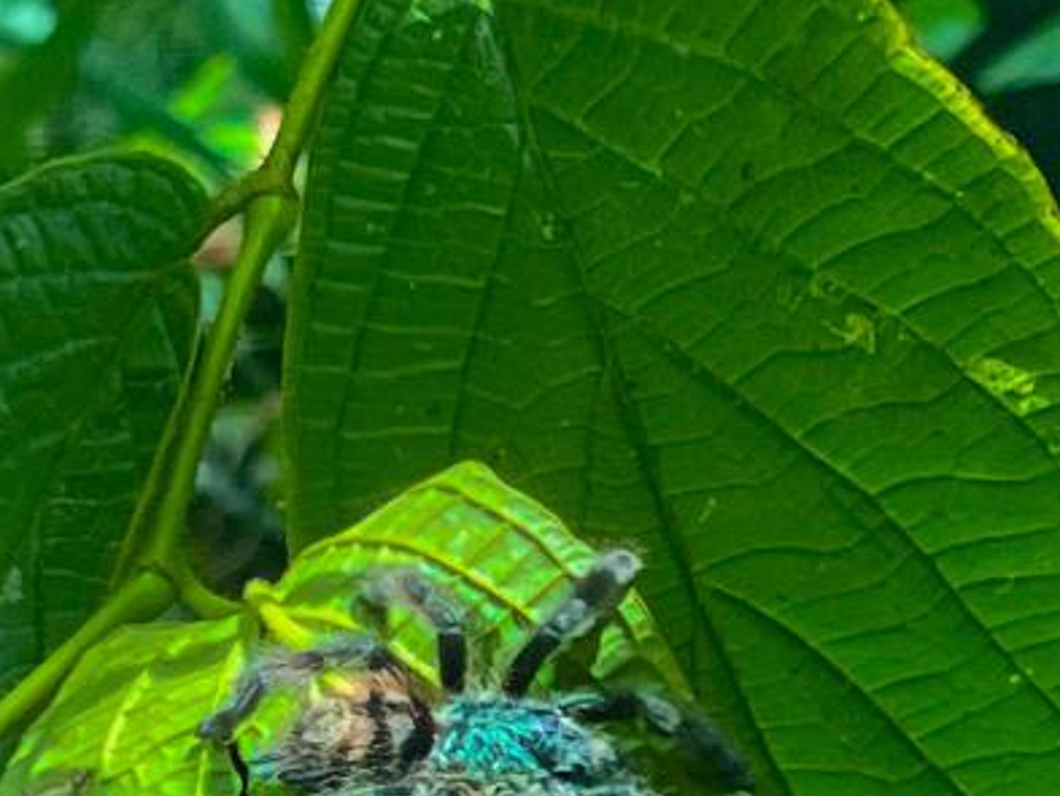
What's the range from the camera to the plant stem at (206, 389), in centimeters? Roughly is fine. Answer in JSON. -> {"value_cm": 50}
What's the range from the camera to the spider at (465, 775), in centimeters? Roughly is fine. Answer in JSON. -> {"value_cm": 49}
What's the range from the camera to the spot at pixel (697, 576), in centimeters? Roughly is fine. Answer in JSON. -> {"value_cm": 49}
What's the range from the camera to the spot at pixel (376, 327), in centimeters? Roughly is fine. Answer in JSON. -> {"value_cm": 49}
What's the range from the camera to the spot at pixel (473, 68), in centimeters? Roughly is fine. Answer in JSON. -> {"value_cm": 49}
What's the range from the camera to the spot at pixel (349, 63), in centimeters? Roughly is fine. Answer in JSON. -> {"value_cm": 49}
